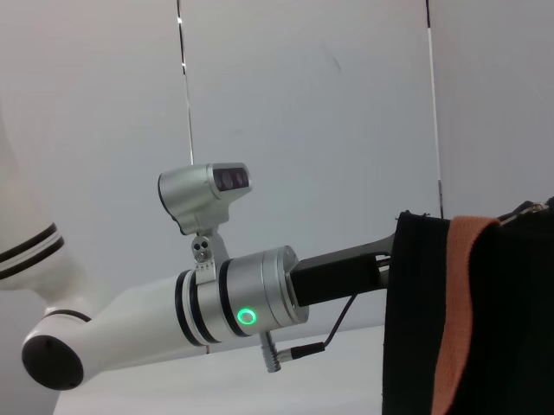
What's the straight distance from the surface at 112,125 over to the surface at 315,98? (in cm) 31.4 centimetres.
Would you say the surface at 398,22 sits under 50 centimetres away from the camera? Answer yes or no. No.
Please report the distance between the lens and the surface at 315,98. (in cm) 83.7 centimetres.
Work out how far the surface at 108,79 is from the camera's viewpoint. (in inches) 30.1 inches.
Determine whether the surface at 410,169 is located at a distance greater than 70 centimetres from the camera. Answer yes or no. Yes.
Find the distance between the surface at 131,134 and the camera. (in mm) 775 millimetres.
